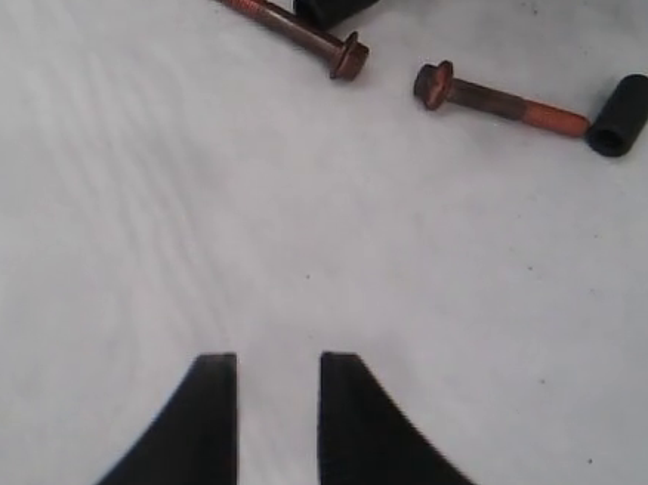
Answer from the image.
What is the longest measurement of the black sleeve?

approx. 3.8 cm

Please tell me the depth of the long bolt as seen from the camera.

approx. 28.6 cm

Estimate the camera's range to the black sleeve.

approx. 29.5 cm

